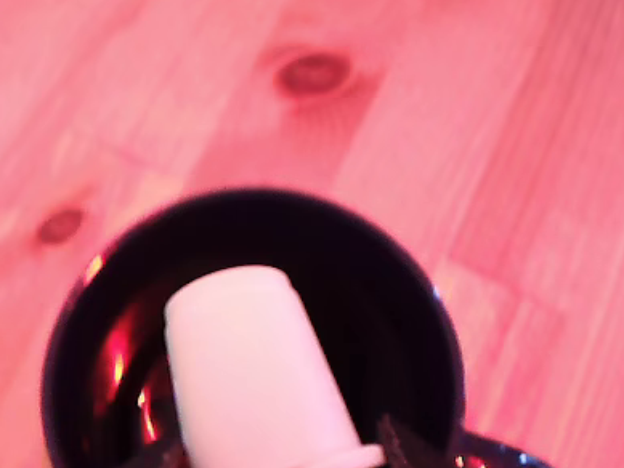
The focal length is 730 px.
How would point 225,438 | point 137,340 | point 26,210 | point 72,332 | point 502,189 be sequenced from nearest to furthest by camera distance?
point 225,438, point 72,332, point 137,340, point 26,210, point 502,189

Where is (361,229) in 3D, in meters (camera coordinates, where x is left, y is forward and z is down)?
(-0.010, 0.155, -0.001)

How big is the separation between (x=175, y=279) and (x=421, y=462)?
81 mm

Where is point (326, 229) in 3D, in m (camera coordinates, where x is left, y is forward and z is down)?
(-0.003, 0.159, -0.001)

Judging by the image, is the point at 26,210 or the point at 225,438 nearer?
the point at 225,438

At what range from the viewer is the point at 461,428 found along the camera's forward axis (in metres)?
0.14

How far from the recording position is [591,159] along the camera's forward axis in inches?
11.04

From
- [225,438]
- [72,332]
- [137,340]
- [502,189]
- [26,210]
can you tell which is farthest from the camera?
[502,189]

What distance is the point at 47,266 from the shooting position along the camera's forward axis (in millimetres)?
235

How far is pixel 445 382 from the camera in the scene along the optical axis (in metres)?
0.15

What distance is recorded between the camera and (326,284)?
0.17 metres

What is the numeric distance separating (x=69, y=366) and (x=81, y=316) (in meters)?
0.01

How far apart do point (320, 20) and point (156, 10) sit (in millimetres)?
62

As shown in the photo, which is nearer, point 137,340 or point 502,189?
point 137,340

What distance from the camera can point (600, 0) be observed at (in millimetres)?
308

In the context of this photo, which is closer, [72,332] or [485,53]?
[72,332]

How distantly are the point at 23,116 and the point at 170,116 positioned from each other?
52 millimetres

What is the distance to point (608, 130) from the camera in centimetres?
28.6

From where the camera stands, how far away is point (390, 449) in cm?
11.5

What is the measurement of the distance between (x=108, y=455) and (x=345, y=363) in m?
0.06

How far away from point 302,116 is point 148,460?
0.18 metres

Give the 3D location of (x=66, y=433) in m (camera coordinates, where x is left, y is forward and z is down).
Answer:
(0.047, 0.135, 0.038)

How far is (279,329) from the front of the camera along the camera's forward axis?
0.12 metres
